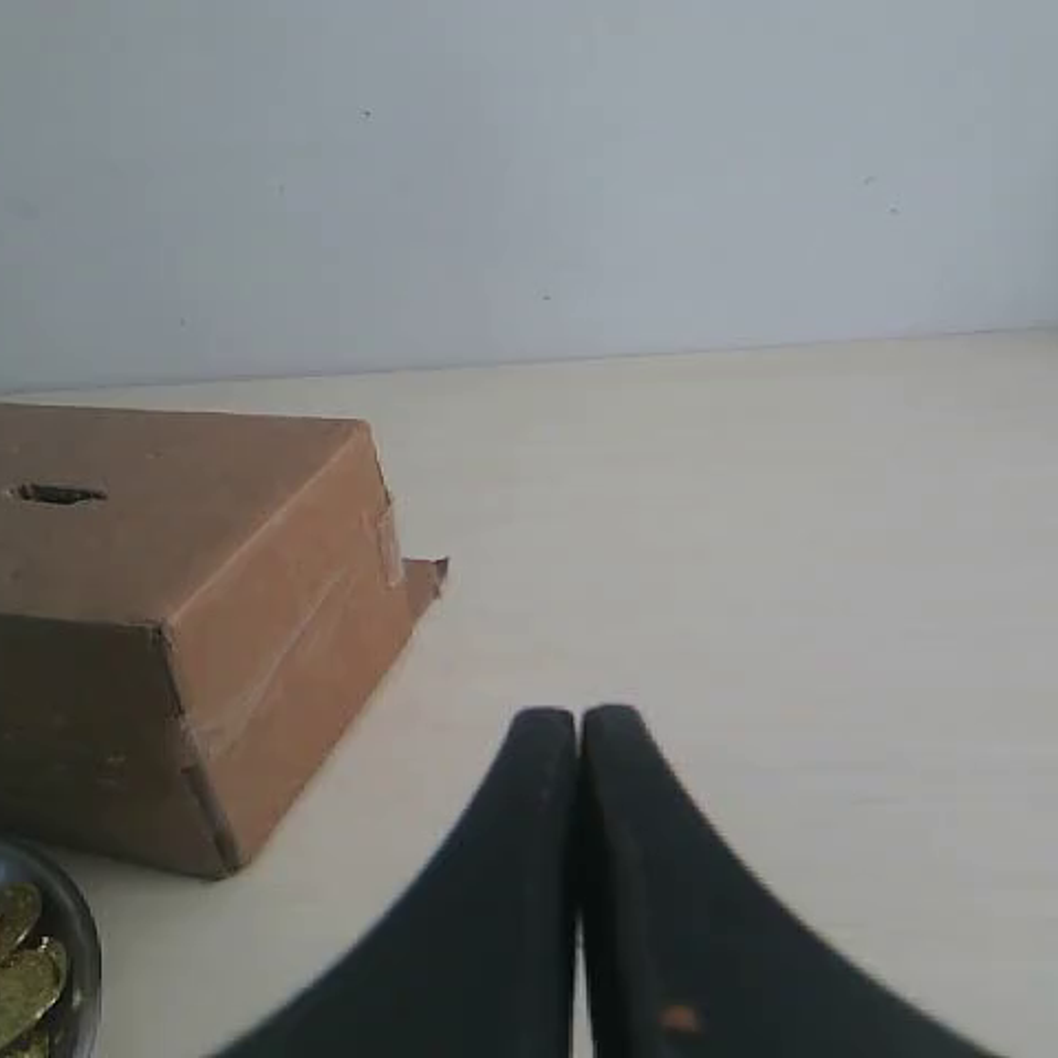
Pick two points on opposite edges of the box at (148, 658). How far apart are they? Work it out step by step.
Actual size: about 17.1 cm
Endpoints: (139, 862), (160, 411)
Size in pixels = sqrt((160 - 139)^2 + (862 - 411)^2) = 451 px
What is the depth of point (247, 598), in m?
0.347
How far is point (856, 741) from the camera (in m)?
0.380
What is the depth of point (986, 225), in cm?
63.3
